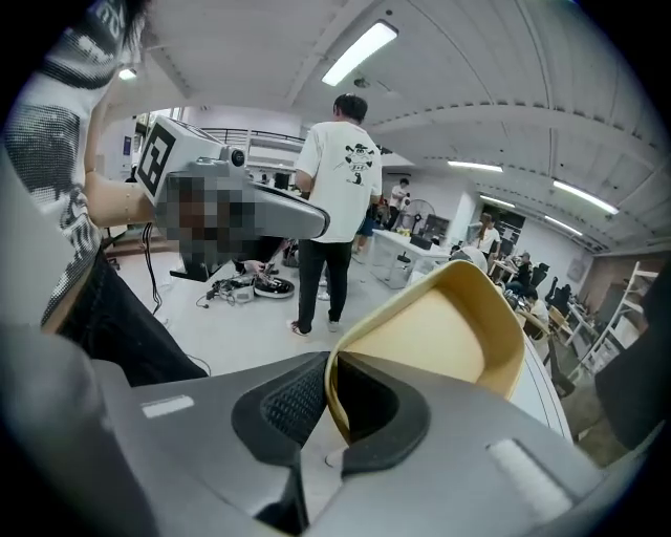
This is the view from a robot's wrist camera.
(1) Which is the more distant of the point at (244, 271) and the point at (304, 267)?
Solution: The point at (244, 271)
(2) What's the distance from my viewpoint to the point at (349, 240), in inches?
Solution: Roughly 37.7 in
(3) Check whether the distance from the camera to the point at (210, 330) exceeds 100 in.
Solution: No
